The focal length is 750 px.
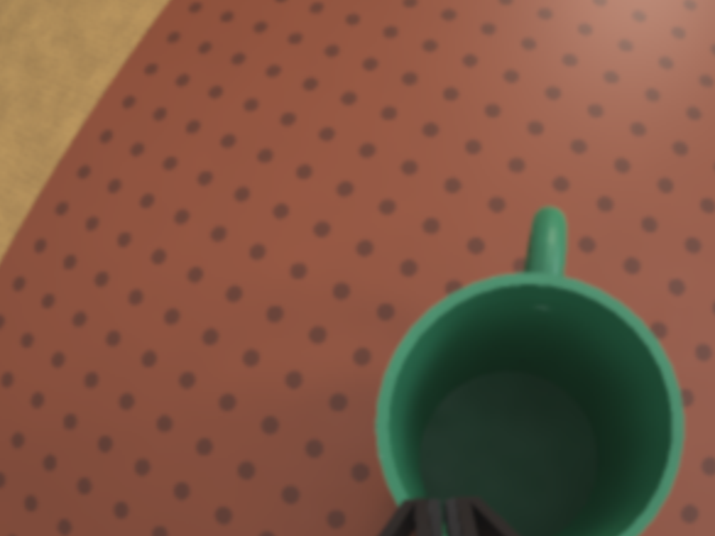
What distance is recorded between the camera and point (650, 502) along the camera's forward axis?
16.0 centimetres

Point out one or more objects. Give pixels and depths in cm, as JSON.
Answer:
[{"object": "mug", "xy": [535, 409], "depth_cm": 27.9}]

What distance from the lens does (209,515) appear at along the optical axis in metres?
0.288

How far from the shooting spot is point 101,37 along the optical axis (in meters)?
1.387

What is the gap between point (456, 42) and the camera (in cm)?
34.3

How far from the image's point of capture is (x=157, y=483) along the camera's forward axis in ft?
0.968

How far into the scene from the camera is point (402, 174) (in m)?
0.324

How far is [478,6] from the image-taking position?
34.8 centimetres

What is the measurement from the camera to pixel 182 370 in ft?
1.015
